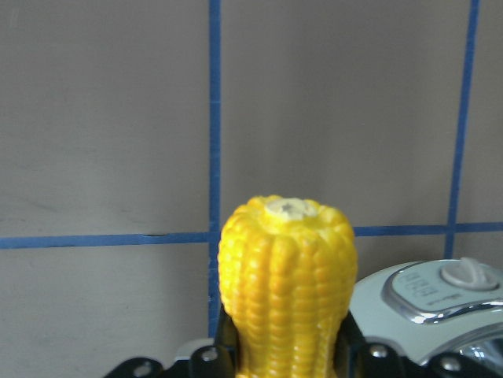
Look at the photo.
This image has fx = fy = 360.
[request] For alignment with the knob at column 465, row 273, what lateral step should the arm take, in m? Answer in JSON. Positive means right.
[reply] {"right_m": 0.151}
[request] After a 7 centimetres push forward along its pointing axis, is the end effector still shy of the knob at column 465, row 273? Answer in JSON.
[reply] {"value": true}
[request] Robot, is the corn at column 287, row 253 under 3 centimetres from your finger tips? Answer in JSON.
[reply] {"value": false}
